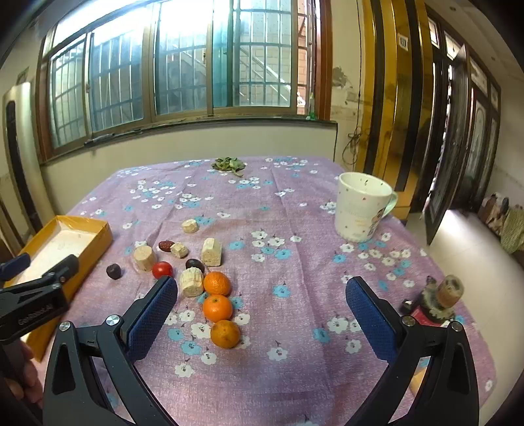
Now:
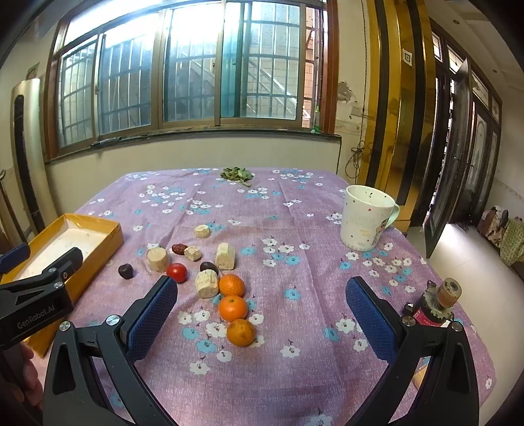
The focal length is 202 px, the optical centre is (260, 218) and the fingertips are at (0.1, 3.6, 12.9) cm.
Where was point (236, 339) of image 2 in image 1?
[219, 341]
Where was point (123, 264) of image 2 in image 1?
[111, 265]
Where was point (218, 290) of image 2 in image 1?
[202, 289]
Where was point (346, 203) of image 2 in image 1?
[340, 192]
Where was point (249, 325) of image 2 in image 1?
[233, 327]
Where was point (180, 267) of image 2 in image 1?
[165, 266]
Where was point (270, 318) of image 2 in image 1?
[256, 317]
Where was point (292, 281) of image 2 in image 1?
[281, 277]
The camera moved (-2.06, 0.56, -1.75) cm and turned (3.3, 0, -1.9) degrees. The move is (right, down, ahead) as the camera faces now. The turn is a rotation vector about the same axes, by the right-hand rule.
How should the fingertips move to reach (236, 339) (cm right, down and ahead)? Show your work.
In image 1: (219, 341)
Lens distortion: too large to triangulate
Estimated depth ≈ 18.4 cm
Right of the camera ≈ -2.5 cm
Down from the camera ≈ 12.7 cm
Offset = (right, down, depth) - fingertips = (-2.5, 12.7, 18.4) - (0.1, 3.6, 12.9) = (-2.6, 9.1, 5.5) cm
Is that point where the fingertips would close? no
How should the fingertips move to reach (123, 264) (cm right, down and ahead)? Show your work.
In image 1: (111, 265)
Lens distortion: too large to triangulate
Estimated depth ≈ 26.2 cm
Right of the camera ≈ -21.9 cm
Down from the camera ≈ 7.4 cm
Offset = (right, down, depth) - fingertips = (-21.9, 7.4, 26.2) - (0.1, 3.6, 12.9) = (-22.0, 3.8, 13.3) cm
Is that point where the fingertips would close? no
